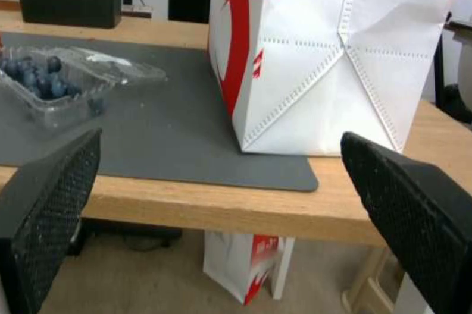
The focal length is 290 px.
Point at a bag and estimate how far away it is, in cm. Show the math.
Position in the image: (239, 260)
Endpoints: (203, 266), (271, 271)
Size in pixels = √((271 - 203)² + (271 - 266)²) = 68 px
Actual size ≈ 26.7 cm
Distance from the camera = focal length · actual size / size in pixels = 290 · 26.7 / 68 = 113.9 cm
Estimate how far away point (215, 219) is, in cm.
26.6
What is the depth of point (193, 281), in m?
1.17
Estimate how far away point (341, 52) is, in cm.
30.4
